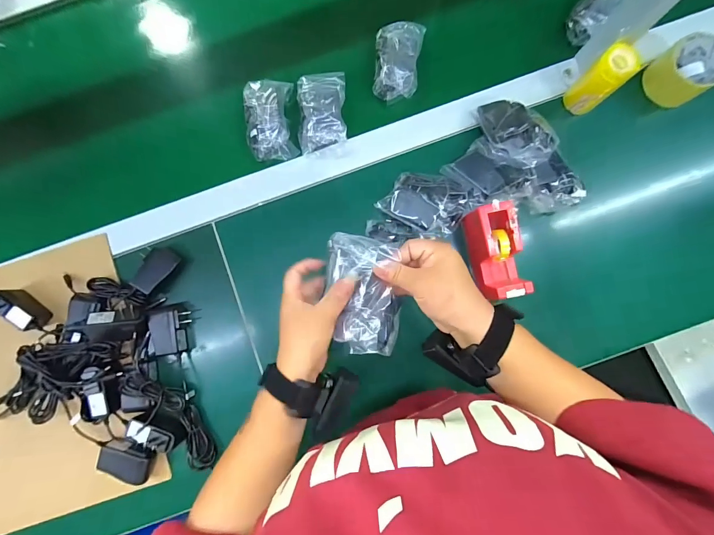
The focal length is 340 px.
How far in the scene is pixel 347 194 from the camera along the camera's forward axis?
2.011ft

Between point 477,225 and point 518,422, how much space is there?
284 mm

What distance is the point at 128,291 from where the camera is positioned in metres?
0.503

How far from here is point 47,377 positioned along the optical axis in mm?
474

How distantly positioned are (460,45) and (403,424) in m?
0.777

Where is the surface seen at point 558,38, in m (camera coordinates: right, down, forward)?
(0.370, -0.421, 0.632)

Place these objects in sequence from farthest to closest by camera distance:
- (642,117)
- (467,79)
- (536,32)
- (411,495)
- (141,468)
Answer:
1. (642,117)
2. (467,79)
3. (536,32)
4. (141,468)
5. (411,495)

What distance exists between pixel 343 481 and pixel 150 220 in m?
0.495

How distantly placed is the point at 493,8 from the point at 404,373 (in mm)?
712

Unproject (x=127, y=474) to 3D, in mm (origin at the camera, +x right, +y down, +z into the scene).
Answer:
(-328, 296, 491)

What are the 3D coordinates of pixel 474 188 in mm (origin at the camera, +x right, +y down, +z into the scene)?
(175, -117, 510)

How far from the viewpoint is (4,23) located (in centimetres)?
58.5

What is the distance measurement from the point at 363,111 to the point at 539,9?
38.8 centimetres

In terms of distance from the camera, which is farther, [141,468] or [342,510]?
[141,468]

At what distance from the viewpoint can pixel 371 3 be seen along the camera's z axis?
0.716 m

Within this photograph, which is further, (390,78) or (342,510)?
(390,78)

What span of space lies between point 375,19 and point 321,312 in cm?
69.9

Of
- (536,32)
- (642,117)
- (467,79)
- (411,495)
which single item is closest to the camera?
(411,495)

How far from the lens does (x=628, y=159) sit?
1090 mm

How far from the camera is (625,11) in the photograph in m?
0.458

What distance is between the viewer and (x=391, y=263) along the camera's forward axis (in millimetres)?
331

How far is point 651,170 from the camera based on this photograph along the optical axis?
1.046 m
